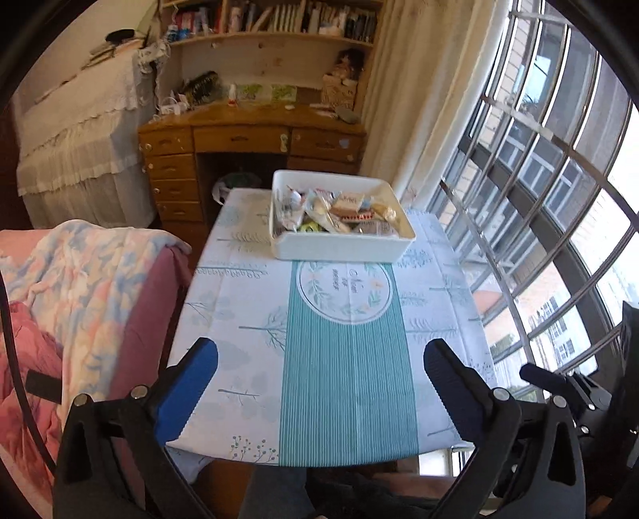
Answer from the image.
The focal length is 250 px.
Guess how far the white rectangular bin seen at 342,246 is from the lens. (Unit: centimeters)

49.9 cm

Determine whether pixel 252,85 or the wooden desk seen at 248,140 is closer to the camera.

the wooden desk seen at 248,140

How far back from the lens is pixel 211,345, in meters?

0.103 m

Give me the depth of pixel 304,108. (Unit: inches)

45.2 in

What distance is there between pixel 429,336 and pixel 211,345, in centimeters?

45.5 cm

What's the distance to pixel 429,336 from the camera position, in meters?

0.451 m

